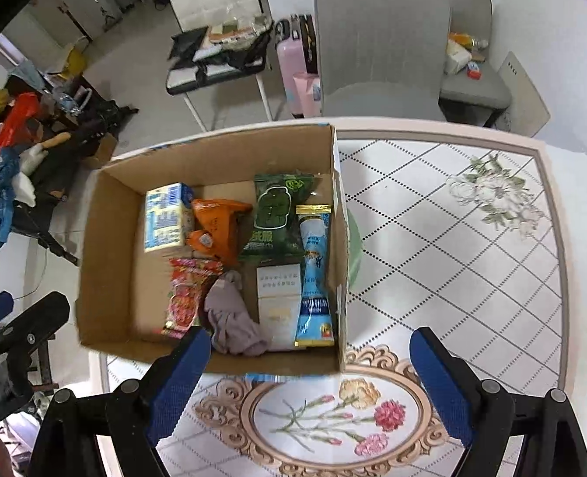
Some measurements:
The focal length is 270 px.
* **more distant: the spot at pixel x=132, y=304 or the spot at pixel x=329, y=142:** The spot at pixel x=132, y=304
* **the spot at pixel x=279, y=439/the spot at pixel x=141, y=191 closer to camera:** The spot at pixel x=279, y=439
* **the spot at pixel x=135, y=98 z-depth:** 158.4 centimetres
* **straight-line distance the spot at pixel x=209, y=261 to the spot at pixel x=132, y=304:** 16.4 centimetres
* **the spot at pixel x=390, y=173 observed depth:** 36.7 centimetres
* **depth reading for the spot at pixel x=209, y=261:** 34.2 centimetres
* **measured distance the spot at pixel x=279, y=439 to the spot at pixel x=329, y=142:** 39.3 centimetres
